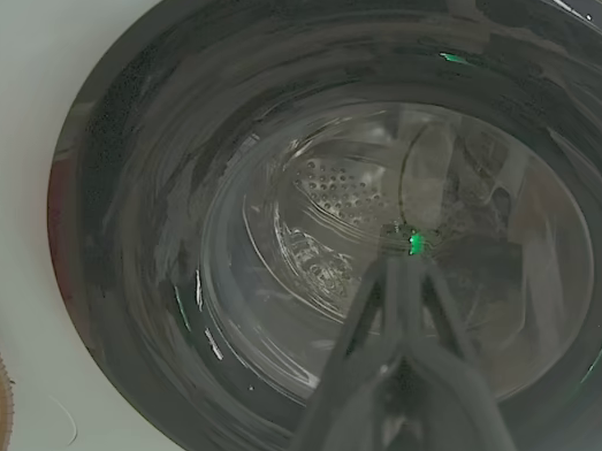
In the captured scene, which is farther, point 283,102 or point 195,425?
point 195,425

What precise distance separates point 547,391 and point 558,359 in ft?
0.11

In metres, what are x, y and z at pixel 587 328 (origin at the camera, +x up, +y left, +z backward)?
(-0.082, -0.226, -0.414)

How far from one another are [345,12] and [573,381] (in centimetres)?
33.8

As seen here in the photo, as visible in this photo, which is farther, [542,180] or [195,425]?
[195,425]

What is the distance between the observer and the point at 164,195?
17.26 inches

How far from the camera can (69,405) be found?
0.64 meters

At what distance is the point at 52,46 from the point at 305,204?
0.678ft

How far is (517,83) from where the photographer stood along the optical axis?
0.33 meters

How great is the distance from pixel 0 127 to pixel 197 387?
0.26 metres

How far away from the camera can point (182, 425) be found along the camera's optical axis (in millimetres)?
535

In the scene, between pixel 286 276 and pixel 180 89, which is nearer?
pixel 180 89

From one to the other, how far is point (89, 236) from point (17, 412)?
318 mm

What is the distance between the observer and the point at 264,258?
509 mm

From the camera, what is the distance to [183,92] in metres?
0.38

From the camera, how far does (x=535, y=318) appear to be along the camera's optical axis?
44.9cm

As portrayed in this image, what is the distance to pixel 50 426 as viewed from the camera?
66.5cm

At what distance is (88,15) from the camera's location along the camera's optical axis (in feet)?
1.30

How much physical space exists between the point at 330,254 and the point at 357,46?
0.691 ft

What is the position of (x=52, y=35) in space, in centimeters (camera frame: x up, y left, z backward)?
(12.6, 16.2, -41.1)

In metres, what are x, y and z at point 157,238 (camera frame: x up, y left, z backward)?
(-0.010, 0.107, -0.460)
